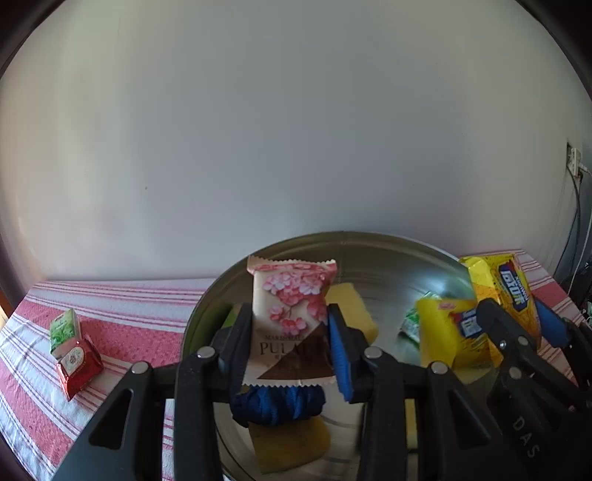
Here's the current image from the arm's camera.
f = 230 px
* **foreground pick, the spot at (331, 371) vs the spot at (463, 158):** The spot at (331, 371)
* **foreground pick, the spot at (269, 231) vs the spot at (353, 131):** The spot at (353, 131)
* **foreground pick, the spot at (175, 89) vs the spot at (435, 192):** The spot at (175, 89)
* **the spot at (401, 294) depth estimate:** 244 mm
